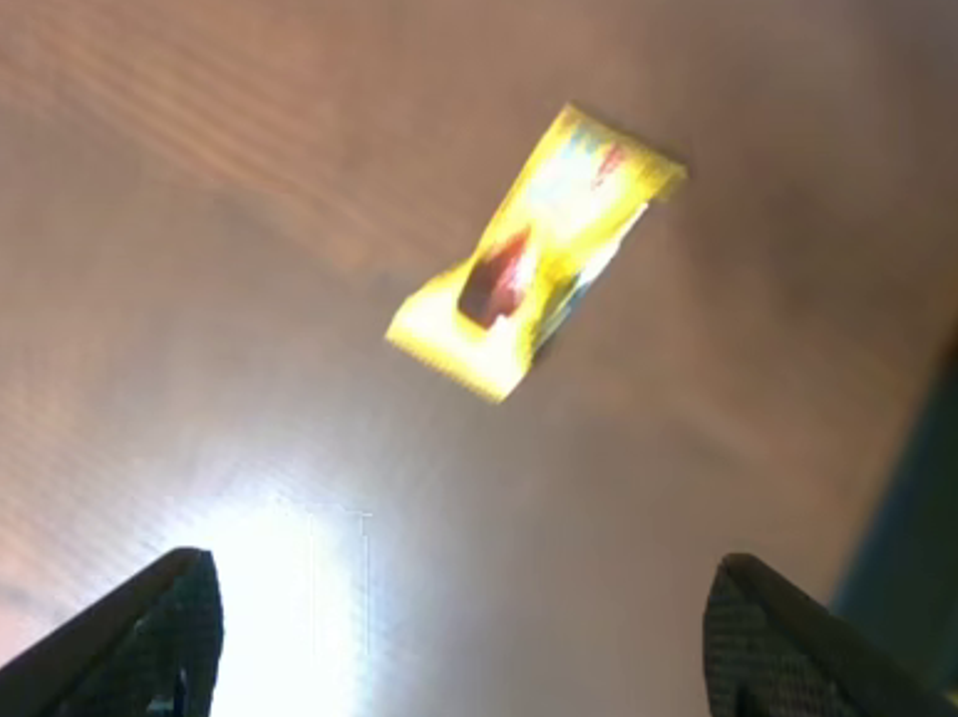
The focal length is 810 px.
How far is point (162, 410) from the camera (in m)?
0.339
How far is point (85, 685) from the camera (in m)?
0.064
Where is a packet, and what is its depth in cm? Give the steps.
Pixel: (477, 321)
Endpoints: (491, 218), (582, 291)
Span in pixels = √((582 - 491)² + (291 - 218)²) = 117 px
True span ≈ 4.9 cm
Depth = focal length · true span / span in pixels = 810 · 4.9 / 117 = 33.9 cm
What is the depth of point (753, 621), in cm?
8.1
